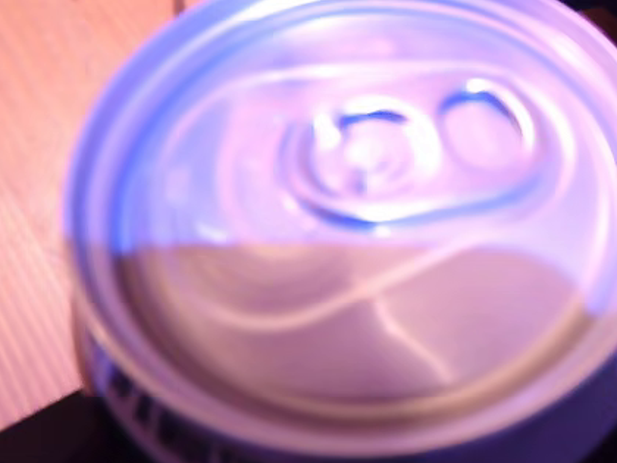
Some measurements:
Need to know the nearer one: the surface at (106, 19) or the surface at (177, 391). surface at (177, 391)
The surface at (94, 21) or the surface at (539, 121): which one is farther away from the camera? surface at (94, 21)
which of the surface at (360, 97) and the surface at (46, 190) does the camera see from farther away surface at (46, 190)
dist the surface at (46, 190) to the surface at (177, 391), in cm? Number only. 15.5
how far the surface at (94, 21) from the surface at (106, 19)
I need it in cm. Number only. 0.4
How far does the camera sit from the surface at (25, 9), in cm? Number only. 24.9
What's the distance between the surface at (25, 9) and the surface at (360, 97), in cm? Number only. 20.6
